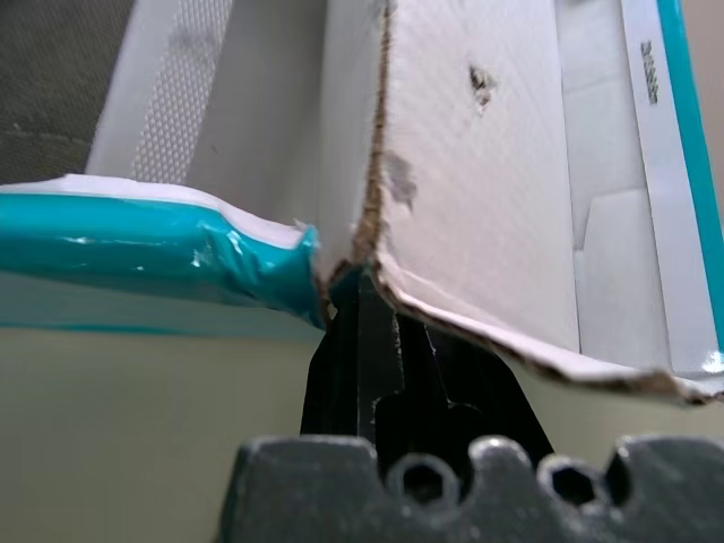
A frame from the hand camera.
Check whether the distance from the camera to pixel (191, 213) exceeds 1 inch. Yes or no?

yes

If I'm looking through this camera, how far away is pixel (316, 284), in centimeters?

7.2 centimeters

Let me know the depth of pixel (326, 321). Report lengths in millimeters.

75 millimeters

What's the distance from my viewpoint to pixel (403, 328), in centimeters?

6.6 centimeters

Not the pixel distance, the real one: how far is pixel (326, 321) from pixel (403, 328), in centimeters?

1.5 centimeters

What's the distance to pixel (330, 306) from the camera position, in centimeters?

7.2 centimeters

